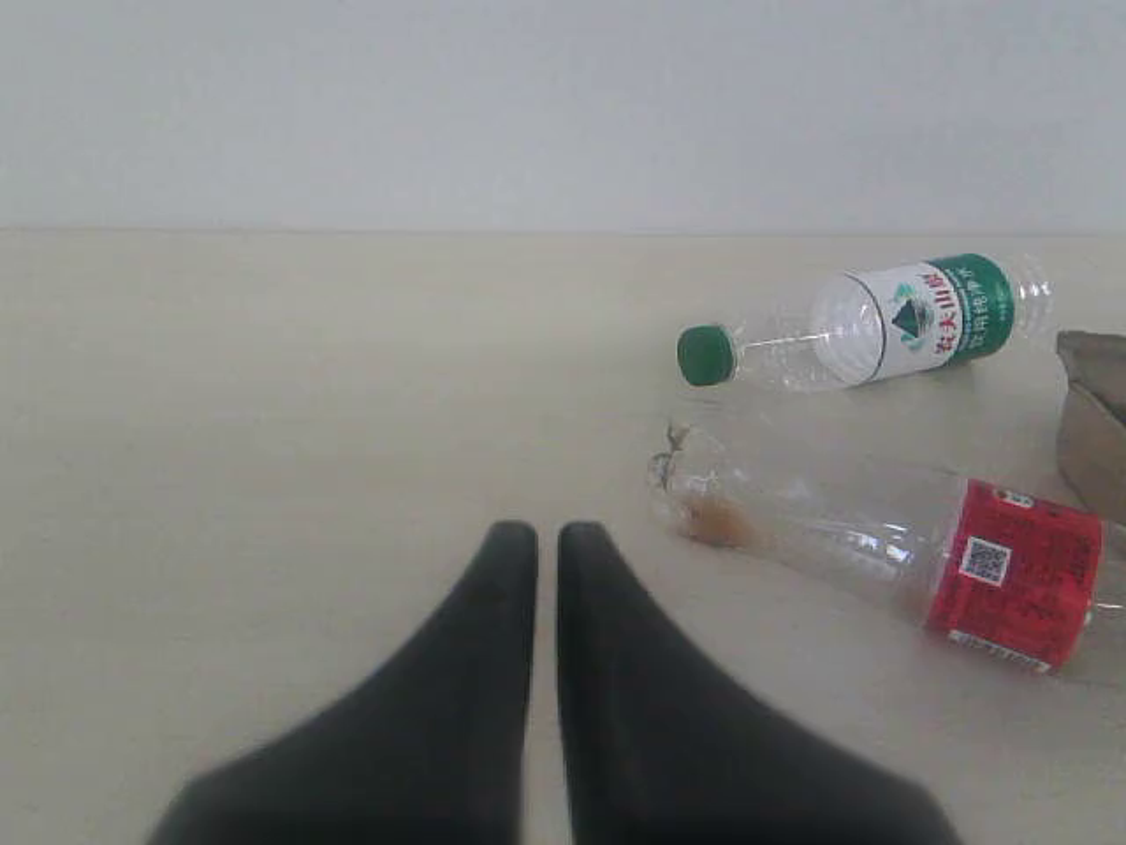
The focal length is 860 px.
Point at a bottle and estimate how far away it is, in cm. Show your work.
Position in the image: (854, 330)
Edges: (679, 366), (1049, 286)
Size in pixels = sqrt((1049 - 679)^2 + (366 - 286)^2) = 379 px
True size: about 22.1 cm
Distance from the camera = focal length * true size / size in pixels = 860 * 22.1 / 379 = 50.1 cm
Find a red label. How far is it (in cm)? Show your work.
Position in the image: (1017, 580)
Edges: (996, 653), (1041, 502)
Size in pixels = sqrt((1041 - 996)^2 + (653 - 502)^2) = 158 px
True size: about 5.9 cm
Distance from the camera = focal length * true size / size in pixels = 860 * 5.9 / 158 = 32.1 cm
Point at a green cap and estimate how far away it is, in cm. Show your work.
Position in the image: (706, 352)
Edges: (702, 325), (709, 385)
Size in pixels = sqrt((709 - 702)^2 + (385 - 325)^2) = 60 px
True size: about 3.3 cm
Distance from the camera = focal length * true size / size in pixels = 860 * 3.3 / 60 = 47.3 cm
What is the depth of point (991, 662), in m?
0.340
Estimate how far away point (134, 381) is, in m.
0.508
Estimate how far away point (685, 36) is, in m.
0.591
